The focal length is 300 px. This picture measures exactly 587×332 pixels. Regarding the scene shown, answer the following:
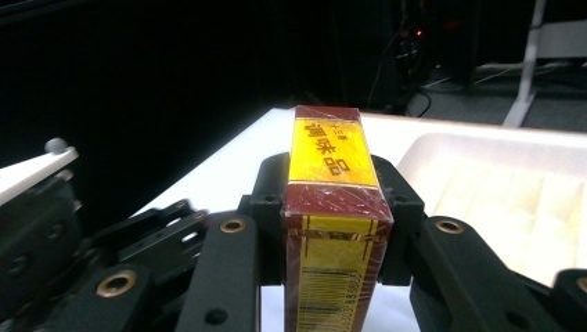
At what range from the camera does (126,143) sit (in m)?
1.01

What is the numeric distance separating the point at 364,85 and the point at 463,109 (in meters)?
0.56

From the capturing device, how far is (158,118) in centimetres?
109.6

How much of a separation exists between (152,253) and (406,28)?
208.7 centimetres

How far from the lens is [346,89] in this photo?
1.79 m

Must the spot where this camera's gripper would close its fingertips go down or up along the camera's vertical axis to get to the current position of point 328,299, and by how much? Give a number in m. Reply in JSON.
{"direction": "down", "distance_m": 0.027}

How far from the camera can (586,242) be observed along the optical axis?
8.53 inches

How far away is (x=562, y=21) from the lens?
1304mm

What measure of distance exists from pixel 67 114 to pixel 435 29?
2031 millimetres

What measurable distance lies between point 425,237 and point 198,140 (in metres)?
1.27

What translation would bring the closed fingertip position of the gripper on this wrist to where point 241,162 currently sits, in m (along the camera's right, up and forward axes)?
(-0.103, 0.012, 0.440)

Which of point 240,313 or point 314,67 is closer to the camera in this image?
point 240,313

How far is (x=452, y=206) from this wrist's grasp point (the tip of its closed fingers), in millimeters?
224

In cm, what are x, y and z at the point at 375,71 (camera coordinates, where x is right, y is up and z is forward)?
(45.6, 51.9, 165.2)

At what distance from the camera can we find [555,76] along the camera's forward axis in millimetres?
1710

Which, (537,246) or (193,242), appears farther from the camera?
(537,246)

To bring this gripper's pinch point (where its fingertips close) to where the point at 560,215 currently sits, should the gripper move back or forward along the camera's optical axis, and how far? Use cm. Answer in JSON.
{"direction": "forward", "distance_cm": 13.5}

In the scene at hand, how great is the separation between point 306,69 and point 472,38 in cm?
82.4

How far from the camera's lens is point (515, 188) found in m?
0.28

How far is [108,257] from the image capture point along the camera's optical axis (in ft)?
0.49

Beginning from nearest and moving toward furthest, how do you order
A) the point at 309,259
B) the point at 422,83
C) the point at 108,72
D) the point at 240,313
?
the point at 240,313 < the point at 309,259 < the point at 108,72 < the point at 422,83

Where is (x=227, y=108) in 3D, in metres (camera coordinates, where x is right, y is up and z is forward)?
(-0.299, 0.261, 1.379)

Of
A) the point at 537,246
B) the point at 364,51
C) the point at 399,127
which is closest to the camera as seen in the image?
the point at 537,246

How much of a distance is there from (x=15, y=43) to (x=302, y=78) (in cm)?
117.7

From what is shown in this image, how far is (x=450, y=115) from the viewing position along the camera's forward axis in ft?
5.42

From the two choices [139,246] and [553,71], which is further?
[553,71]

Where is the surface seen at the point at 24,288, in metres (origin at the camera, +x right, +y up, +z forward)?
(-0.110, -0.051, 0.123)
